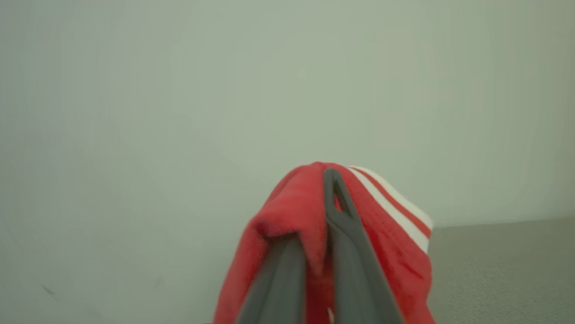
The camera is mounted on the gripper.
Tell me the distance between the point at (71, 266) and the point at (72, 222). I need it in cm. Digits only.

11.6

Estimate the distance between the camera and the point at (72, 222). I need it in cm. Digits only.

61.7

The point at (235, 33) — depth in cm? Digits only.

53.6

